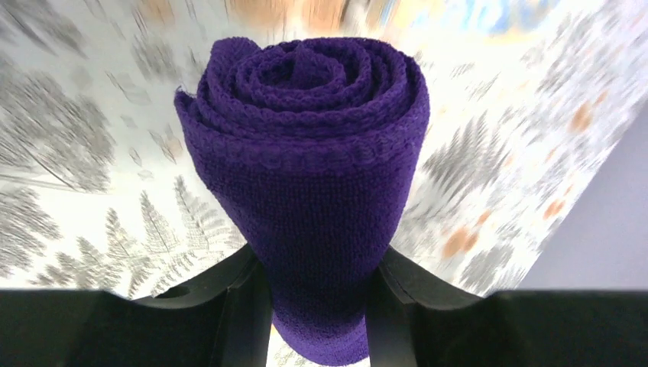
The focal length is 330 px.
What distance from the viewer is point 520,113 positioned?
0.369 m

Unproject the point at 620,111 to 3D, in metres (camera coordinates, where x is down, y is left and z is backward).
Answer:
(-0.129, -0.507, -0.558)

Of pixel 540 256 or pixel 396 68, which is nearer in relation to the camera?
pixel 396 68

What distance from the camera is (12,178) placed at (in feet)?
0.473

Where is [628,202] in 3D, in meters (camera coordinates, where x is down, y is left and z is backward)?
(0.031, -0.588, -0.631)

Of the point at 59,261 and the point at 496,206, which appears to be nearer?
the point at 59,261

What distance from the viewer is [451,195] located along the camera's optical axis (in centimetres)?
36.2

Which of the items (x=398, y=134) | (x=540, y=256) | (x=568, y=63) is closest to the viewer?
(x=398, y=134)

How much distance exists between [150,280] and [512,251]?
0.563 metres

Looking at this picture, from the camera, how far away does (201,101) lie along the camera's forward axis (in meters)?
0.073

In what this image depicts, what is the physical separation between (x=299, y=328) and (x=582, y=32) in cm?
45.2

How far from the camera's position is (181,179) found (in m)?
0.186

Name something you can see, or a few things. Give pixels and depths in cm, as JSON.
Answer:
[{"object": "purple towel", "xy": [306, 167], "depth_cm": 6.7}]

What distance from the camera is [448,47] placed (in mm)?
260

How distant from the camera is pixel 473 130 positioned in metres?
0.330

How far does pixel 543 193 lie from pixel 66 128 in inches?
23.86

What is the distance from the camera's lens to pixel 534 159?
0.447 meters

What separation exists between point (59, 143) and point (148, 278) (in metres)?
0.095
